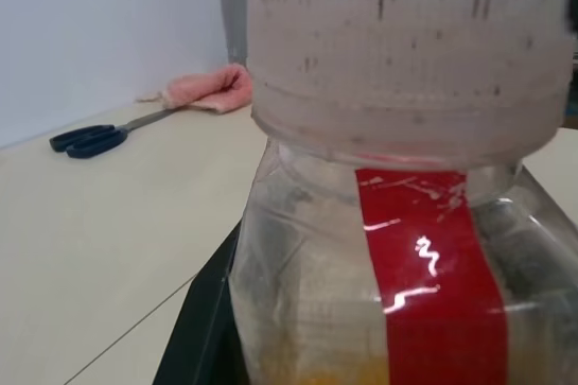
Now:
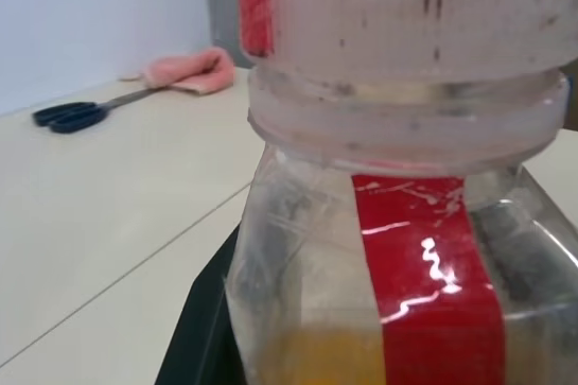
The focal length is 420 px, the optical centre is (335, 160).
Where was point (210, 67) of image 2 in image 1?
[229, 84]
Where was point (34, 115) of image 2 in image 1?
[52, 140]
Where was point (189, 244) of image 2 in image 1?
hidden
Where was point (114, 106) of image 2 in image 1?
[132, 128]
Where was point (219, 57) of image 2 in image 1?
[237, 74]
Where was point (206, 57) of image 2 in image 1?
[224, 74]
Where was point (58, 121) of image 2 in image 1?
[76, 146]
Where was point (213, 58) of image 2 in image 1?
[232, 75]
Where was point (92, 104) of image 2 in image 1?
[110, 127]
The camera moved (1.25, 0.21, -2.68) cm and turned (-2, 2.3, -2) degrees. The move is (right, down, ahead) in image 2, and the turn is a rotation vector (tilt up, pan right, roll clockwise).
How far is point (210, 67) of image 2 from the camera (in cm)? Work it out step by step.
Match in image 1: (229, 84)
Lens distortion: small
Corrected for the turn = (229, 84) rotated by (2, -2.3, 2) degrees = (213, 64)
Parallax in x = 213 - 210 = 3 px, too small to triangulate
Depth by eye ~ 66.3 cm
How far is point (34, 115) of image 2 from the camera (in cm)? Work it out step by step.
Match in image 1: (52, 140)
Lens distortion: too large to triangulate
Depth by eye ~ 51.9 cm
